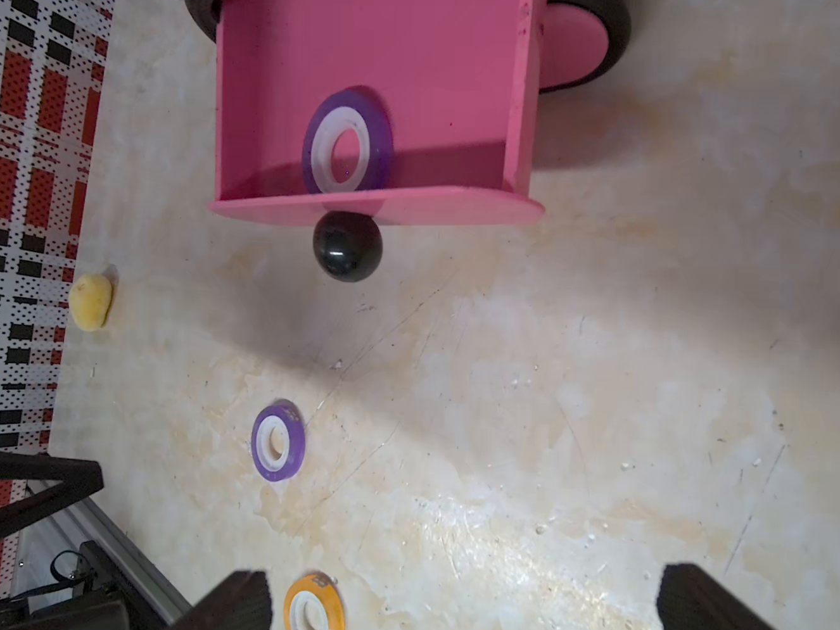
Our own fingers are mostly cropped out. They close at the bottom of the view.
sideways + vertical offset from gripper axis to the round black knob
Left by 0.049 metres and up by 0.048 metres

How far past the fingertips, in the pointing direction, is the round black knob?
0.124 metres

